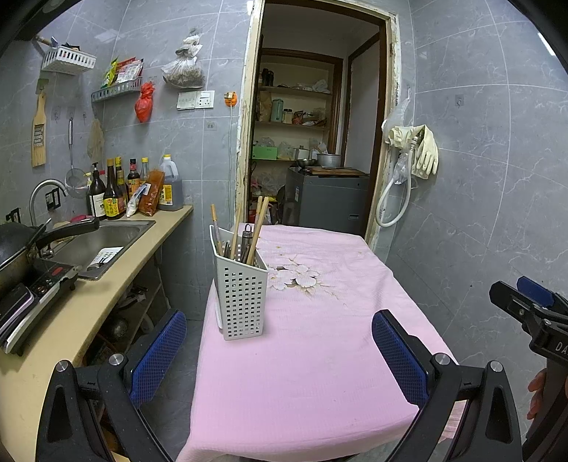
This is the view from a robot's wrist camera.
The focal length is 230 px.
In this image, the depth of the dark metal utensil at <246, 238> is roughly 15.1 inches.
Between the doorway at <312, 138> and the counter at <99, 303>, the one lying at greater depth is the doorway.
The distance of the dark metal utensil at <246, 238> from the doorway at <312, 138> is about 80.9 inches.
Relative to the camera, the white perforated utensil holder at <242, 292> sits at a depth of 12.2 inches.
Comparing the pink-clothed table at <312, 350> and the sink at <99, 244>, the smaller distance from the camera belongs to the pink-clothed table.
The estimated distance from the pink-clothed table at <312, 350> to the sink at <99, 244> is 36.2 inches.
